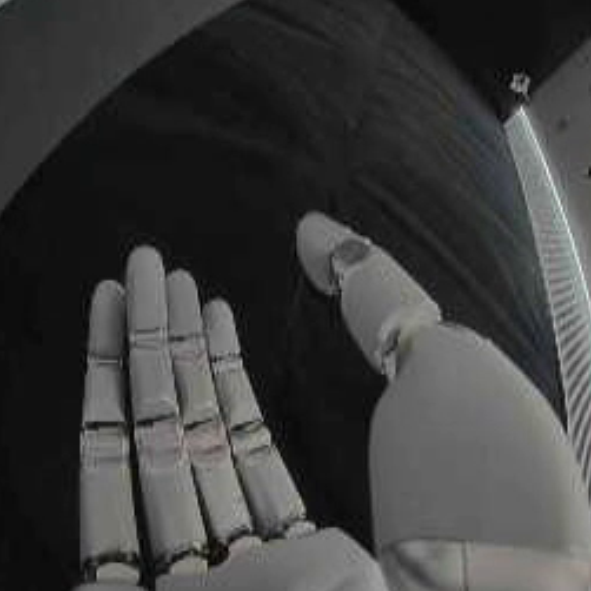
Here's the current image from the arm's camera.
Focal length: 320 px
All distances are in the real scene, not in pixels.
direct distance pixel [222, 147]–pixel [366, 8] - 169.7 centimetres.
pixel [321, 121] camera depth - 104.6 centimetres.
Euclidean distance pixel [203, 163] to pixel [321, 121] - 49.0 centimetres.
pixel [337, 168]-to-pixel [563, 128] depth gap - 115.7 centimetres.
pixel [366, 8] depth value - 178.2 centimetres.
pixel [222, 147] observed depth - 78.8 centimetres.
distance camera to pixel [203, 163] - 73.7 centimetres.
